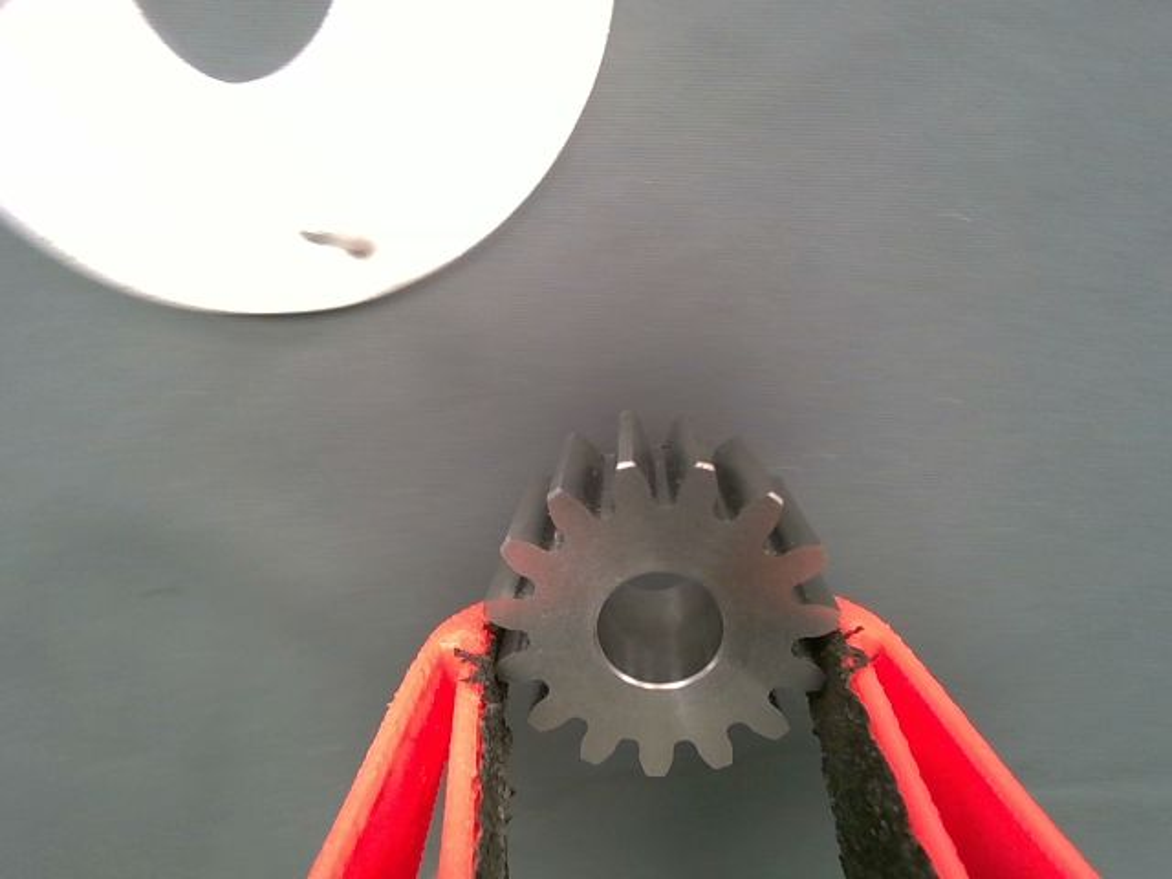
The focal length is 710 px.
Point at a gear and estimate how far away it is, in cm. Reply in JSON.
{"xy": [652, 541], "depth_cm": 7.9}
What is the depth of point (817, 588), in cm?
8.4
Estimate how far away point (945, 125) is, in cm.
14.1
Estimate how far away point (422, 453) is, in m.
0.16
